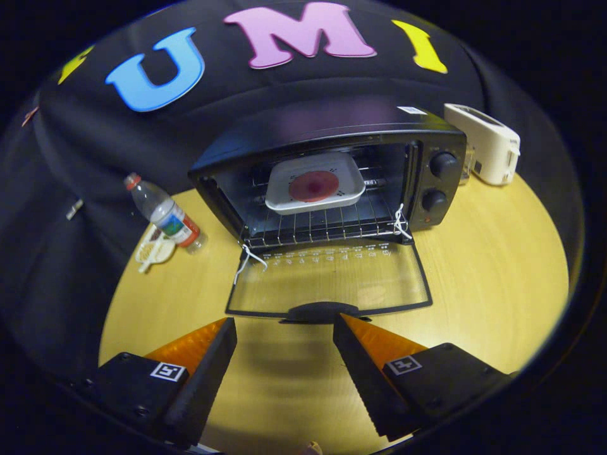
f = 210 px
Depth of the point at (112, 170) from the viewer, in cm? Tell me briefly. Roughly 45.3 cm.
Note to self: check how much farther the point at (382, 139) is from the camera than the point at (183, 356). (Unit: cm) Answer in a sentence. I'd say 9.5 cm.
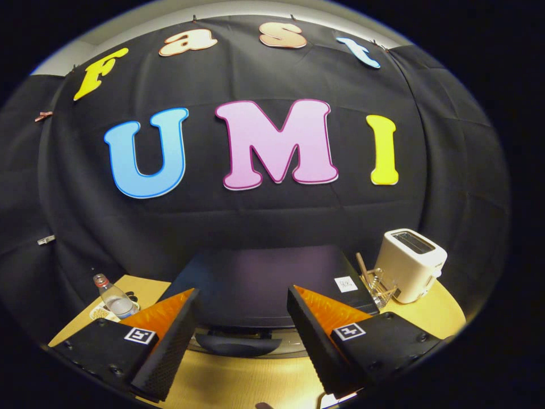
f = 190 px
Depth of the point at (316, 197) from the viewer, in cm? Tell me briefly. Roughly 57.4 cm.
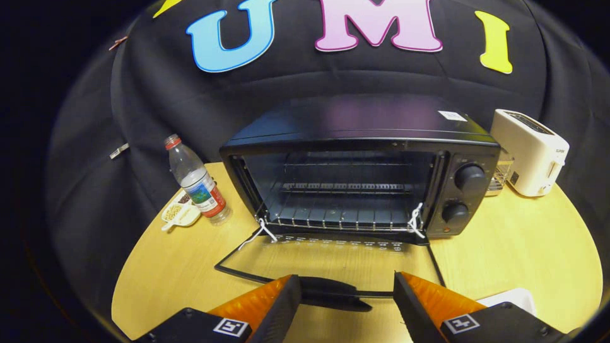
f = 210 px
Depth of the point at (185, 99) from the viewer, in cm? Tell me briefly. Roughly 57.3 cm.
